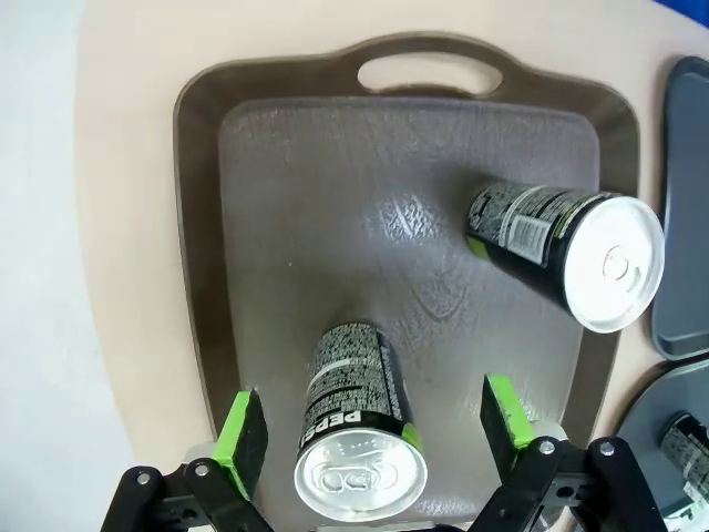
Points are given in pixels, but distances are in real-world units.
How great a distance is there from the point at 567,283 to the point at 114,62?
274 mm

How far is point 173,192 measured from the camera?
0.220 metres

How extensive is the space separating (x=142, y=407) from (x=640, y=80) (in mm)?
449

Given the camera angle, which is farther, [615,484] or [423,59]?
[423,59]

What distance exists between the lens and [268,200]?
0.737 feet

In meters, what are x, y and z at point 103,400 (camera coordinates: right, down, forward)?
(-0.204, 0.090, 0.261)

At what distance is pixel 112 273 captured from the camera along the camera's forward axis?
23.1 centimetres

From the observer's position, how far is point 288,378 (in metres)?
0.261

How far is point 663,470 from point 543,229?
1.413ft

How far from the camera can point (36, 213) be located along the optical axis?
0.212 metres

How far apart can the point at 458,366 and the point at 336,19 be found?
236 millimetres

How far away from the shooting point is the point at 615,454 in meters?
0.083

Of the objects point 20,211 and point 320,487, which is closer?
point 320,487

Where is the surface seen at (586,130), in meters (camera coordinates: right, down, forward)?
(0.150, -0.104, 0.224)

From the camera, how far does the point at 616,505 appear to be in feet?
0.221

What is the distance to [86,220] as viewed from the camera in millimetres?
219

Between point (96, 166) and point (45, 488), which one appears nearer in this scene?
point (96, 166)
